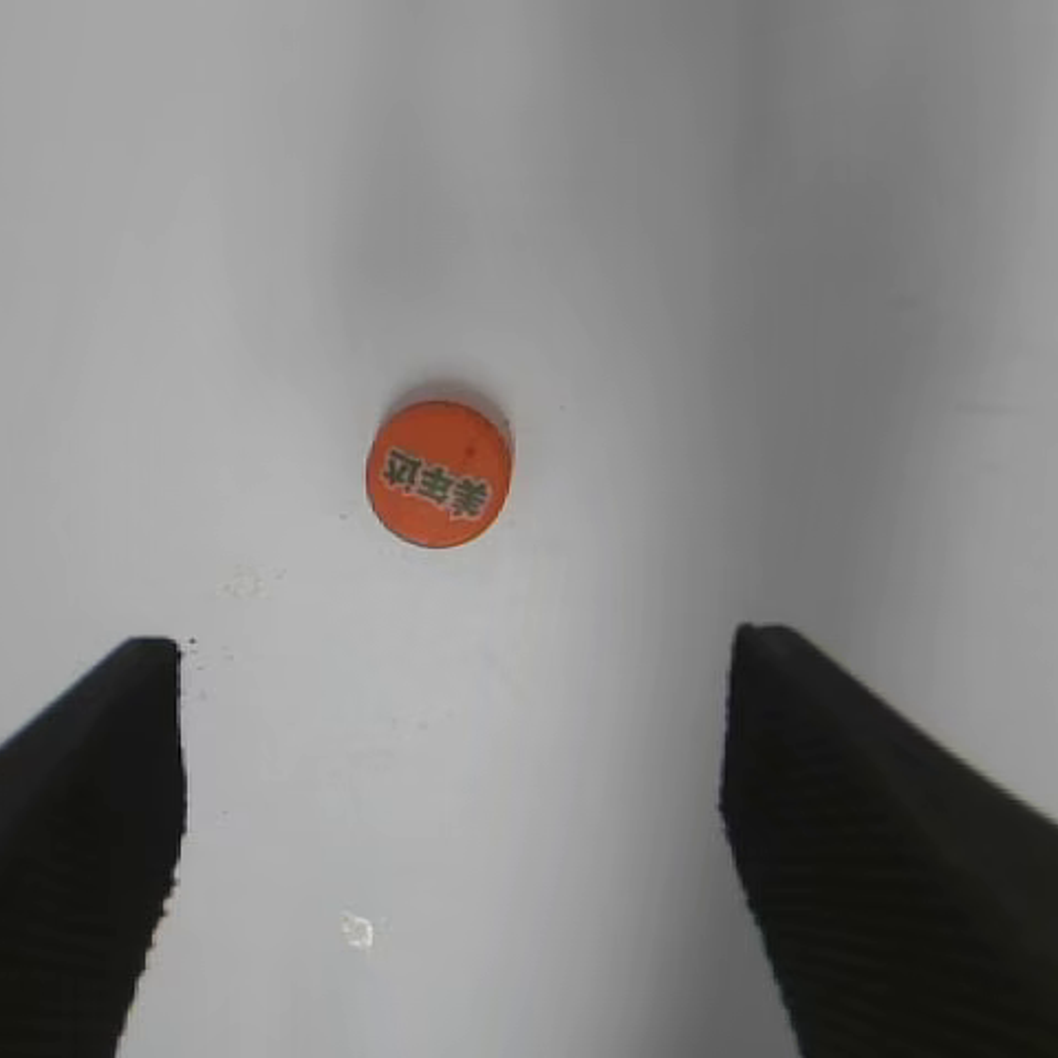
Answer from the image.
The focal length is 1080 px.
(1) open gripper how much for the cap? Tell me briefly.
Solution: Looks like 2.9 cm.
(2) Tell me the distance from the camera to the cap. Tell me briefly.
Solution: 20.8 cm from the camera.
